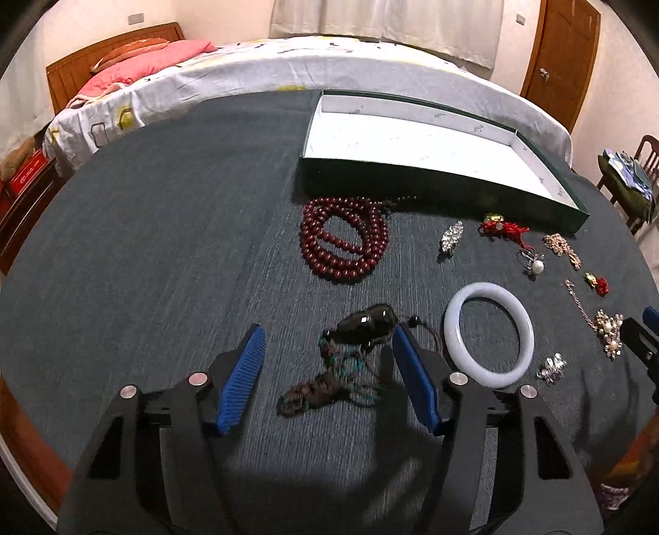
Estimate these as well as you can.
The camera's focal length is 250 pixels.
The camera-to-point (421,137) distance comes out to 28.6 cm.
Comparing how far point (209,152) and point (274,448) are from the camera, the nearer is point (274,448).
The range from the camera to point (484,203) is 18.9 cm.
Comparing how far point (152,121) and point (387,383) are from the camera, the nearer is point (387,383).
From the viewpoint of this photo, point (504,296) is 14.1 cm away.
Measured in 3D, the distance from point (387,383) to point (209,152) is 28.2 cm.
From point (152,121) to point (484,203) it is 82.5 cm.
